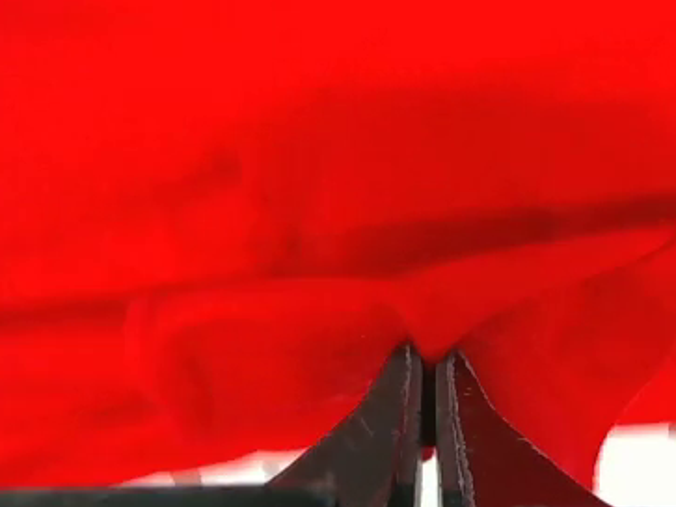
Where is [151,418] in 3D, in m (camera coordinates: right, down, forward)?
(-0.069, 0.062, 0.282)

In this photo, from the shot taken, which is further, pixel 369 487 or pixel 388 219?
pixel 388 219

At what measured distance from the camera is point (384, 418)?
103 mm

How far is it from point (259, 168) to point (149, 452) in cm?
11.7

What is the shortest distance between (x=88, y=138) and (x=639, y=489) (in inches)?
9.55

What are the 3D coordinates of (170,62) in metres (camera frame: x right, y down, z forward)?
(-0.055, -0.063, 0.256)

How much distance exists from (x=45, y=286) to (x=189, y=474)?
88 mm

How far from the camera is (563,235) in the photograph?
0.803ft

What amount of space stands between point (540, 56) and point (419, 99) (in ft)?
0.139

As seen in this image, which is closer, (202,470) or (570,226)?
(570,226)

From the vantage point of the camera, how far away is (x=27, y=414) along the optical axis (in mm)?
290

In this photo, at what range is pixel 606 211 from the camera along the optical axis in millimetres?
241

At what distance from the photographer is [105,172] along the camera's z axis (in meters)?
0.268

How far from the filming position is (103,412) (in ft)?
0.939

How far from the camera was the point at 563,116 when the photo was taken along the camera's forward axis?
0.240 m

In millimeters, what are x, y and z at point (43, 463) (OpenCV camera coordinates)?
(-113, 81, 295)

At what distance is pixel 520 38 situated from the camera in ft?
0.779

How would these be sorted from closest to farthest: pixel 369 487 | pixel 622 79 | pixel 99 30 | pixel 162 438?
pixel 369 487, pixel 622 79, pixel 99 30, pixel 162 438

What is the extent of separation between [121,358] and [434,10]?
0.166m

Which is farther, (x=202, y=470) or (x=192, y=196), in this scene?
(x=202, y=470)

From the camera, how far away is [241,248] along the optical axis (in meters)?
0.266

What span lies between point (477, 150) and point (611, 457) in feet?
0.430

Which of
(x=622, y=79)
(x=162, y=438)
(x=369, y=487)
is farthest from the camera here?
(x=162, y=438)
